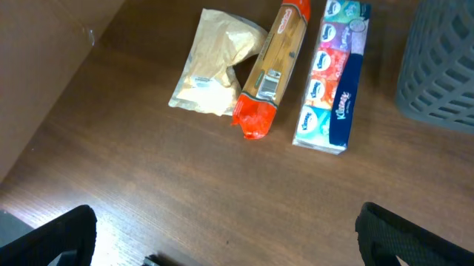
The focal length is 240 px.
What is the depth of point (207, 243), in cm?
37.3
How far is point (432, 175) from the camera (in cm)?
35.4
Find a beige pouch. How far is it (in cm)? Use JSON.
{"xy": [229, 38], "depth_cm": 43.6}
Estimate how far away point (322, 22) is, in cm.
40.8
